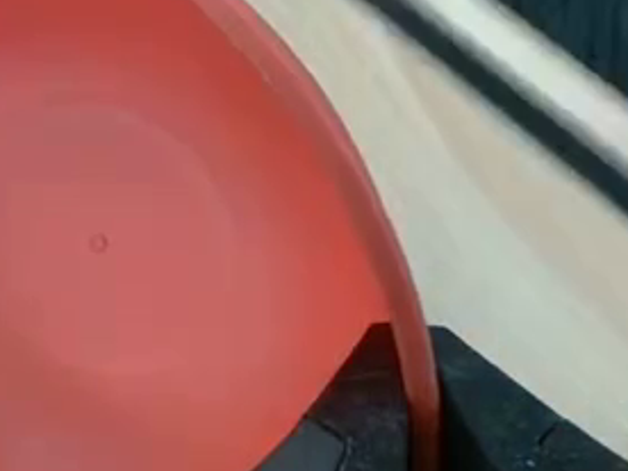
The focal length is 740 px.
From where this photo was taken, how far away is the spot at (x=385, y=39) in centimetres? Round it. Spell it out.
twenty-eight centimetres
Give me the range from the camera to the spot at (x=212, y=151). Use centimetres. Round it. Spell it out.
twelve centimetres
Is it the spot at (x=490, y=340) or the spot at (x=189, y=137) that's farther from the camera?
the spot at (x=490, y=340)
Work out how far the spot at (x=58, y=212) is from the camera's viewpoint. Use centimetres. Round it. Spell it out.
thirteen centimetres
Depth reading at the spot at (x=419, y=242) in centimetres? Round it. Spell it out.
twenty-six centimetres
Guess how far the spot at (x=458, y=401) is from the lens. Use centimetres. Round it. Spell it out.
eight centimetres
